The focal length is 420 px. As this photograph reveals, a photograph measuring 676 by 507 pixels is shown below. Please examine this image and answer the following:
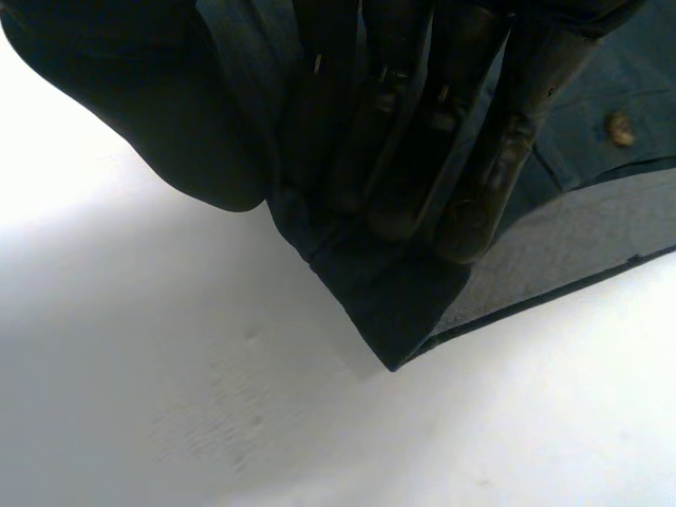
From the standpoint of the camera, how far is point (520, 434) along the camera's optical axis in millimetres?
281

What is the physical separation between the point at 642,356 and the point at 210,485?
31.4 cm

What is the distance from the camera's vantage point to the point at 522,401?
0.285 metres

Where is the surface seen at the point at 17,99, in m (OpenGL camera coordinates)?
(-0.202, 0.096, -0.262)

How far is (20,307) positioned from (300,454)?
187mm

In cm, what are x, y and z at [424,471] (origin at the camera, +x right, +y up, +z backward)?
(5.7, -14.1, -26.4)

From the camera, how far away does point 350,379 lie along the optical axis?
26.7cm

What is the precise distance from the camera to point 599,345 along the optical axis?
0.303m

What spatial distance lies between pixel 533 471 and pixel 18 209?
1.219 feet

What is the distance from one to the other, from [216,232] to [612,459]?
31.4 centimetres

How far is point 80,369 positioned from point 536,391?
0.294m

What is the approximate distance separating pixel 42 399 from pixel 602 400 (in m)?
0.364

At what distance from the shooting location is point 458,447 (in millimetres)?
271

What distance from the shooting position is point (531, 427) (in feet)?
0.929

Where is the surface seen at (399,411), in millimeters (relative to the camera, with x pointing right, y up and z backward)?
(42, -105, -269)

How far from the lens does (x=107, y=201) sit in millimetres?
261

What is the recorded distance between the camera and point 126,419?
0.239 m

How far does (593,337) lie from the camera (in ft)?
0.996
